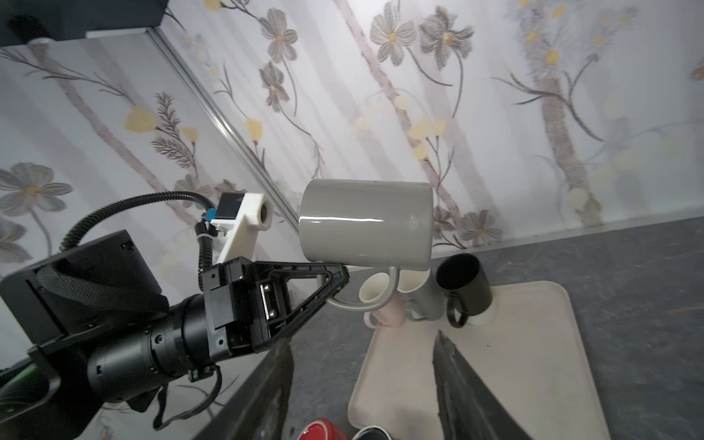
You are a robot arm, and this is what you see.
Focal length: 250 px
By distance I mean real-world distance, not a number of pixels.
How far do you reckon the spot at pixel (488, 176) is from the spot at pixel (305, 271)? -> Approx. 19.6 in.
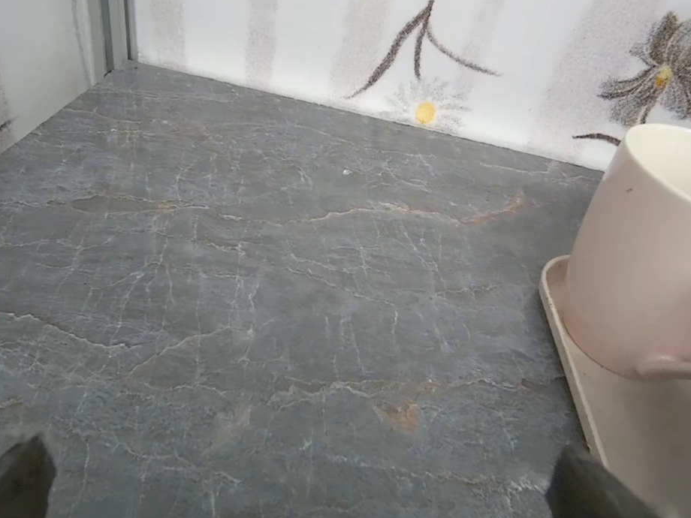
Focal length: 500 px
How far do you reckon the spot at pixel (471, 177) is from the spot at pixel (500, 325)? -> Approx. 5.4 in.
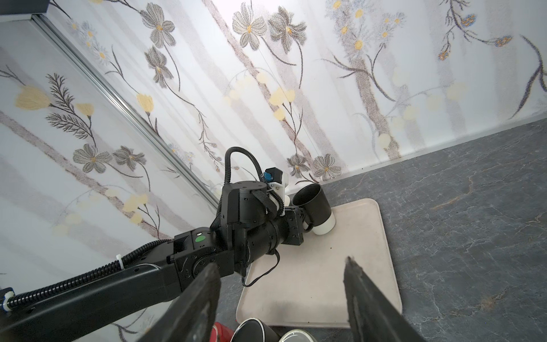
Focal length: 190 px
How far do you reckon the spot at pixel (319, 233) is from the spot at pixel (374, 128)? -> Approx. 12.7 in.
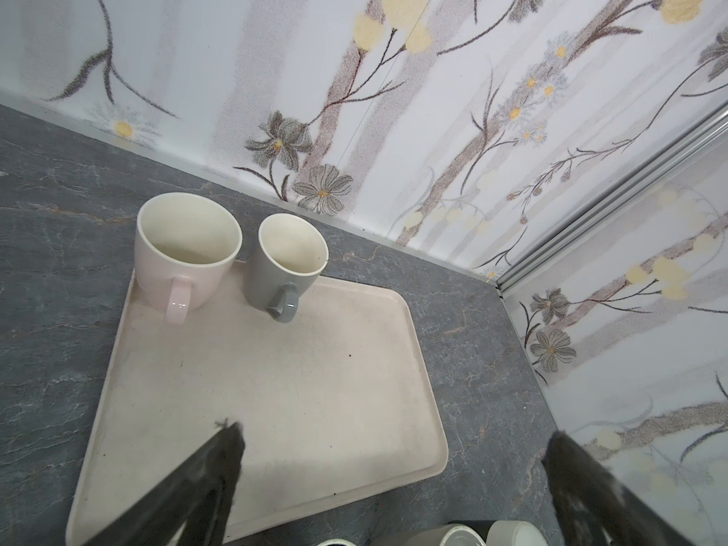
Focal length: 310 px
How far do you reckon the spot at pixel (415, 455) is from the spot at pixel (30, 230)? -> Approx. 18.3 in.
